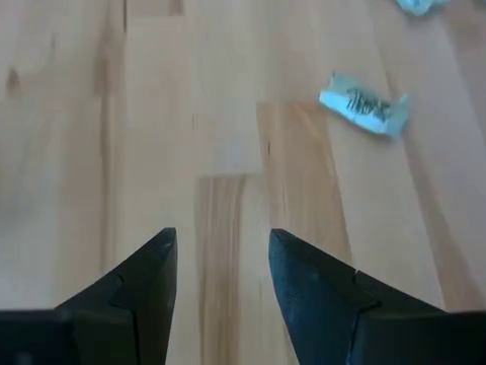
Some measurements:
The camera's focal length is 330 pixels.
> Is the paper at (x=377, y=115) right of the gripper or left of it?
right
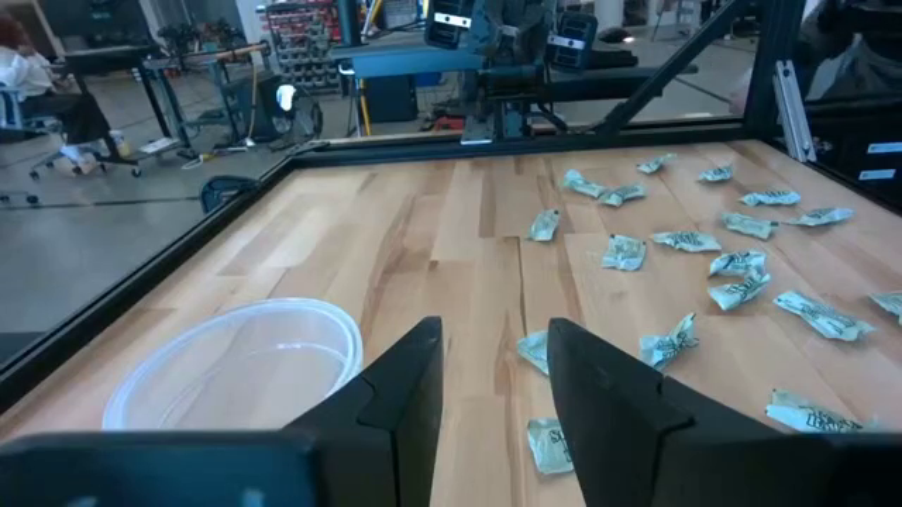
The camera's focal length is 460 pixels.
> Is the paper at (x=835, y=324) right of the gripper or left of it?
right
